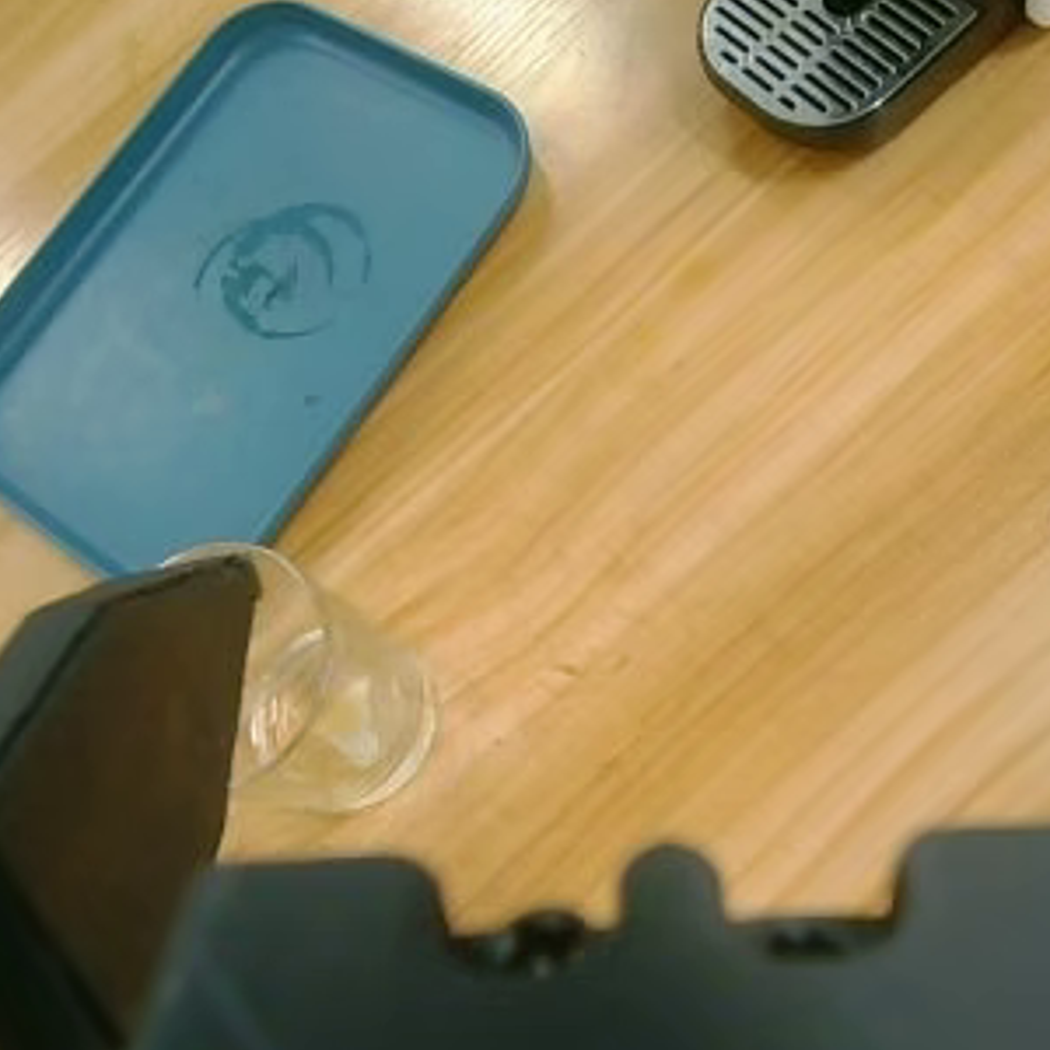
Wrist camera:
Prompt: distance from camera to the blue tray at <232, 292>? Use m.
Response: Estimated at 0.417 m.

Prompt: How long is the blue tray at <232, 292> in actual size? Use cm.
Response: I'd guess 24.0 cm.

